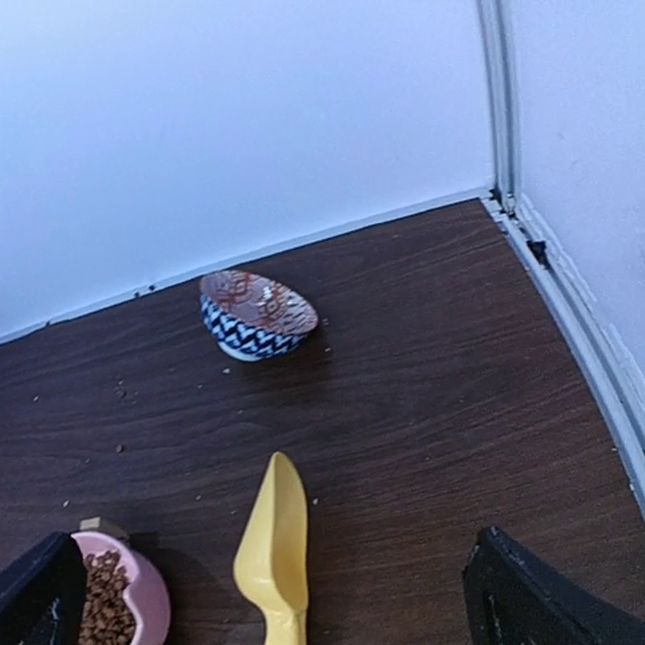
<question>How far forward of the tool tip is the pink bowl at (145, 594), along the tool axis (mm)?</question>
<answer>119 mm</answer>
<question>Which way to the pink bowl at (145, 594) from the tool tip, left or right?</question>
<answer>left</answer>
